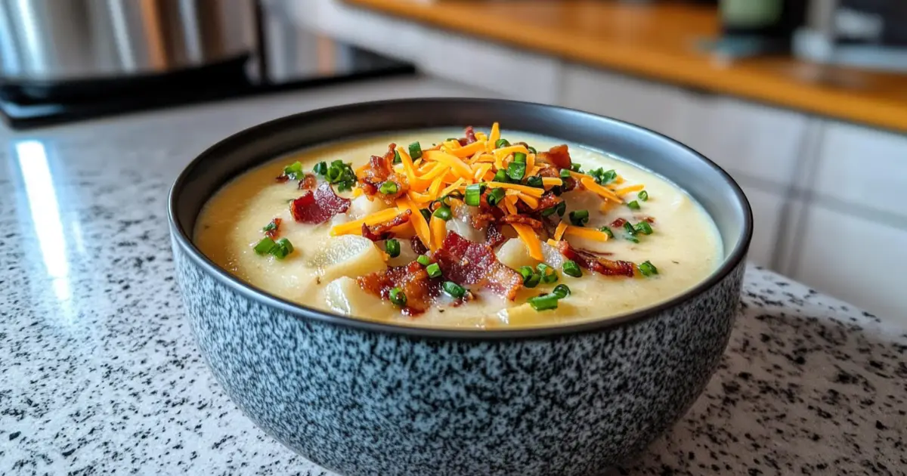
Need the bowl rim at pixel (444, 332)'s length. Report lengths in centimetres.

About 13.0 cm

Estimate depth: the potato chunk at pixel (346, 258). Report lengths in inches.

About 11.6 in

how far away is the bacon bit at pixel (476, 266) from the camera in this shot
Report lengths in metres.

About 0.289 m

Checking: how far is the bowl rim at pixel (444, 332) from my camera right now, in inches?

About 9.0 in

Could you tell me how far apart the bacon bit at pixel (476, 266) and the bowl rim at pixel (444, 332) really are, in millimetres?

About 62 mm

